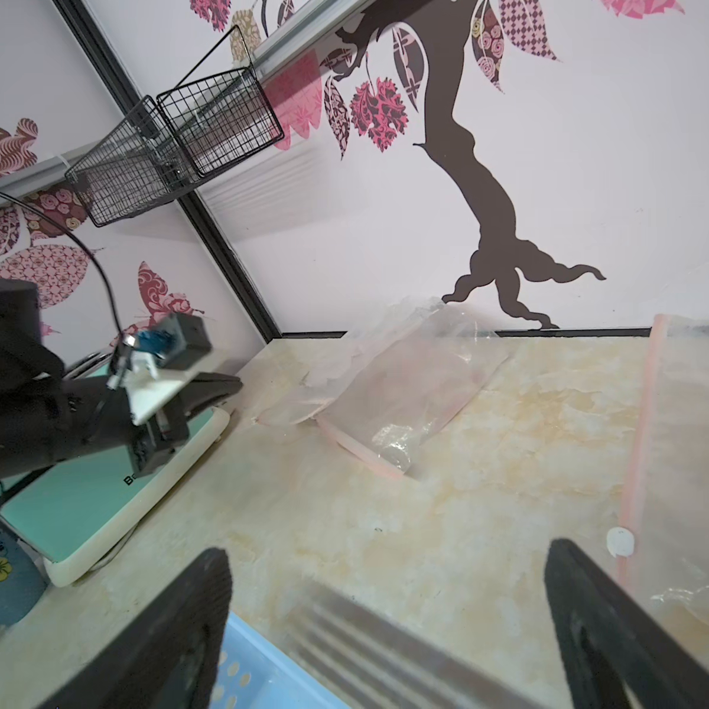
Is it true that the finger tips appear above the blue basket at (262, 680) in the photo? yes
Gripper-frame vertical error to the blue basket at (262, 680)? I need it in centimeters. 27 cm down
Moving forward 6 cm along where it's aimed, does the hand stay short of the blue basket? yes
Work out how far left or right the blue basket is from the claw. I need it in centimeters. 10 cm left
